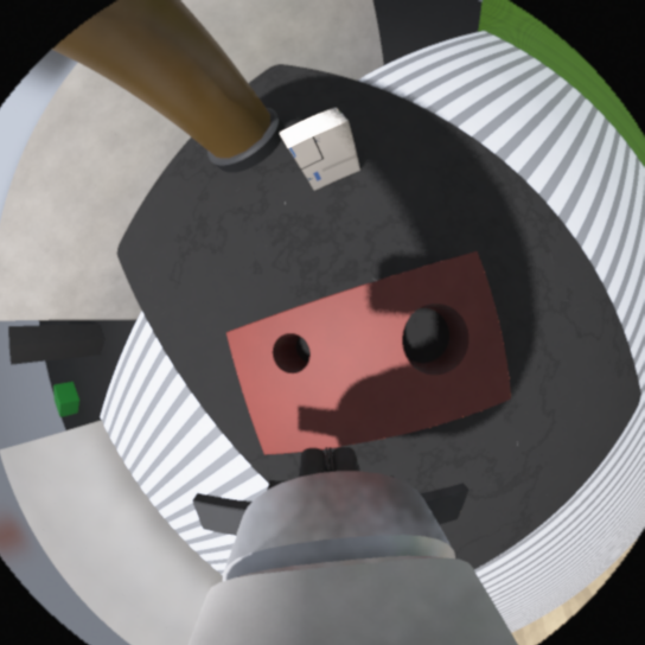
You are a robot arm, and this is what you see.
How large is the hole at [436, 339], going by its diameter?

4.2cm

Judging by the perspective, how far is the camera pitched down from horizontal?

76°

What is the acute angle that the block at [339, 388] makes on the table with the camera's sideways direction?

17°

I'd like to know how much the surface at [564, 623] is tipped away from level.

90°

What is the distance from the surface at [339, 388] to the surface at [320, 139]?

16.6cm

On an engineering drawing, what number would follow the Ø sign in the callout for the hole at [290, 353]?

2.6cm

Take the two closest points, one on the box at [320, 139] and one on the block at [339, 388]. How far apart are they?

10.3cm

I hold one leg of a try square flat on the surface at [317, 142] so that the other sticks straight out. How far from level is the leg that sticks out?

0°

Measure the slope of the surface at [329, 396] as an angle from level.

0°

